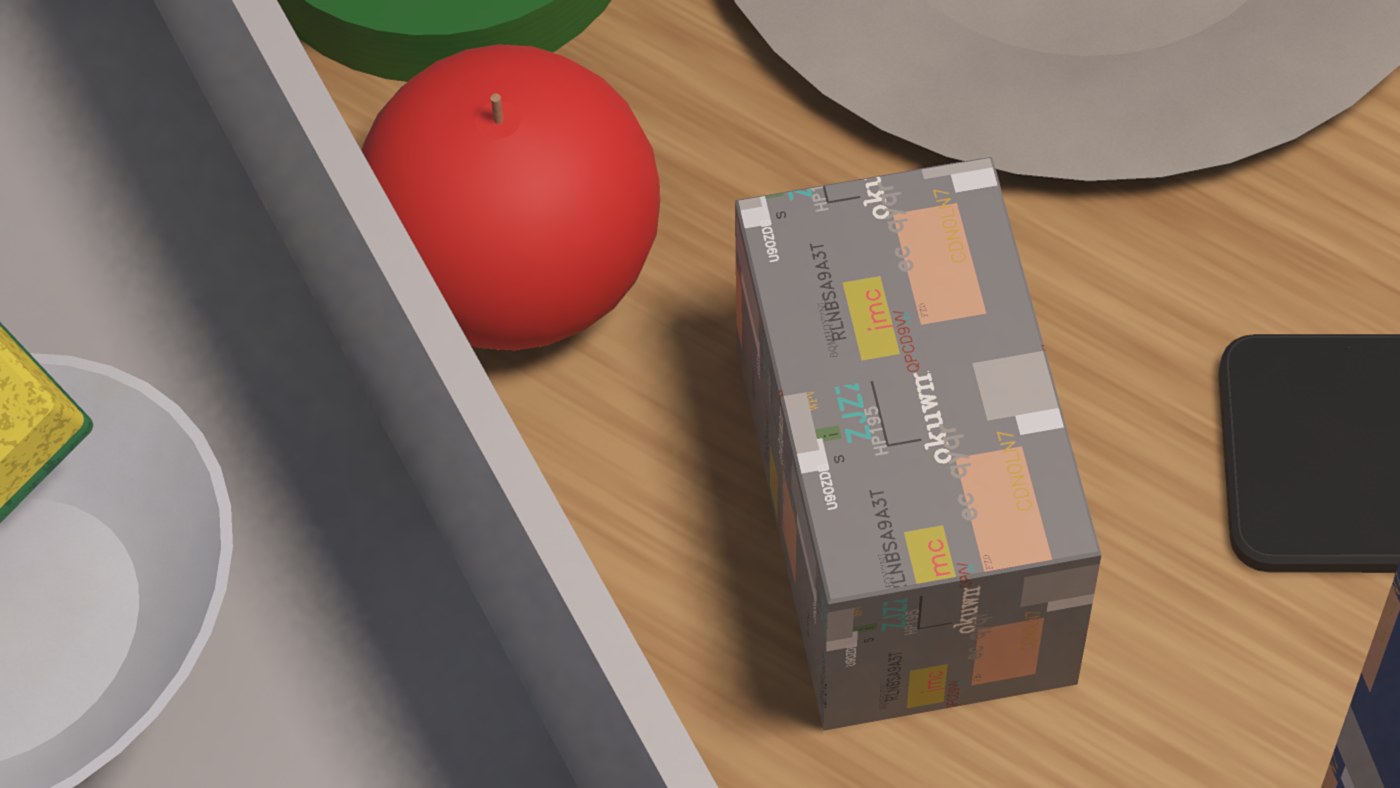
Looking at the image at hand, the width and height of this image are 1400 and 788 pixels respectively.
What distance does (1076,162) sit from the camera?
976mm

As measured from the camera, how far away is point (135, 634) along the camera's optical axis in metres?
0.891

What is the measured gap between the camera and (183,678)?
0.855m

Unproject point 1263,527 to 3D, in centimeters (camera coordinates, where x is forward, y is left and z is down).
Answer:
(92.7, -14.6, 3.5)

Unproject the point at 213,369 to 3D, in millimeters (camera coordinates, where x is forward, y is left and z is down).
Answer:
(961, 131, -7)

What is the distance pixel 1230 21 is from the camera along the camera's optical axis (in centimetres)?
100.9

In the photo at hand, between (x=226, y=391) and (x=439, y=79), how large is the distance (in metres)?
0.105

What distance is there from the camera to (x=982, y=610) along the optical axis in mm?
864

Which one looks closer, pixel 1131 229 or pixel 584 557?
pixel 584 557

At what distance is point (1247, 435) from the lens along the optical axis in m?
0.940

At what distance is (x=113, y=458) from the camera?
914mm

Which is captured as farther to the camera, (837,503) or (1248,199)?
(1248,199)

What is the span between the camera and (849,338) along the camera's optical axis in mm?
879

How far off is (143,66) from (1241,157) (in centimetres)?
30.9

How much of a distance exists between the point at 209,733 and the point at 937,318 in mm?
213

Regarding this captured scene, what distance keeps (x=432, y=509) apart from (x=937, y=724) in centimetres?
14.3

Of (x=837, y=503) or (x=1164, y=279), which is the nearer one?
(x=837, y=503)
